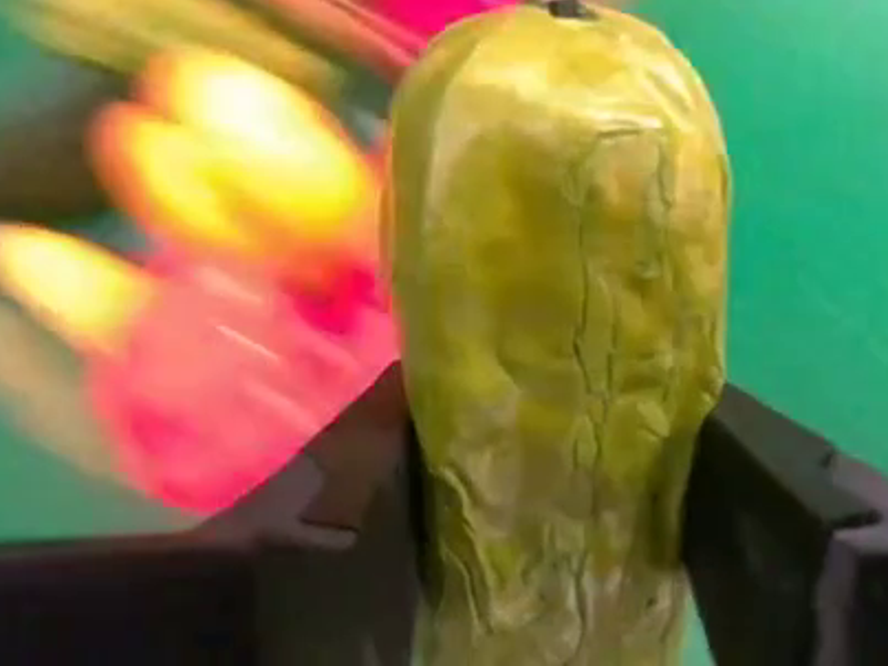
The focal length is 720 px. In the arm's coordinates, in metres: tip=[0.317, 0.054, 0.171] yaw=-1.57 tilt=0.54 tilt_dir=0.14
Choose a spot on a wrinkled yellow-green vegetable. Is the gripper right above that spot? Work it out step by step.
Wrinkled yellow-green vegetable: pixel (558, 270)
Spot straight below the gripper: (562, 391)
Error right in the image ≈ 0.000 m
Error up in the image ≈ 0.012 m
Image right, in the arm's axes = (cos(yaw), sin(yaw)) = (cos(-1.57), sin(-1.57)) = (0.001, -1.000)
Image up, in the arm's axes = (-sin(yaw), cos(yaw)) = (1.000, 0.001)
Move = error right × image right + error up × image up = 0.000 × (0.001, -1.000) + 0.012 × (1.000, 0.001) = (0.012, 0.000) m
Target = tip + move = (0.317, 0.054) + (0.012, 0.000) = (0.329, 0.054) m
Length of the move = √(0.012² + 0.000²) = 0.012 m
Lined up (within 0.02 m)? 0.012 < 0.02, so yes
